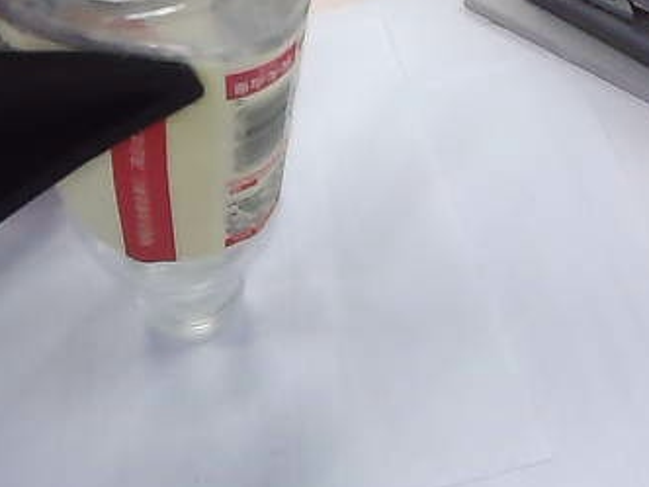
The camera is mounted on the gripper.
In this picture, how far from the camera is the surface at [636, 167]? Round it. 36 centimeters
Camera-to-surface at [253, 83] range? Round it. 19 centimeters
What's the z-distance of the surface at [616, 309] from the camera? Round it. 34 centimeters
